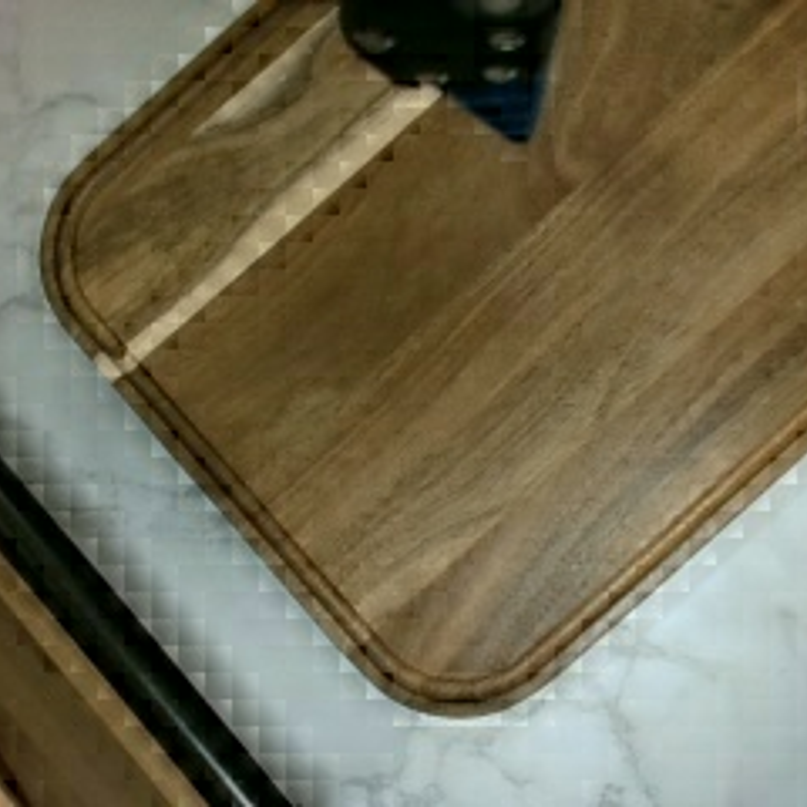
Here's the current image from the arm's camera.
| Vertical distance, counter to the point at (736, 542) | 0 millimetres |
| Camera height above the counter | 463 millimetres |
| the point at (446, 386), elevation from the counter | 17 millimetres |
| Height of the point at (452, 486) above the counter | 17 millimetres |
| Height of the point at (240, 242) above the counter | 16 millimetres |
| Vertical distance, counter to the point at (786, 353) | 16 millimetres |
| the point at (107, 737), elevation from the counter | 34 millimetres |
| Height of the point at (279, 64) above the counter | 17 millimetres |
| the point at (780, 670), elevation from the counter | 0 millimetres |
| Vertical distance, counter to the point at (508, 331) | 18 millimetres |
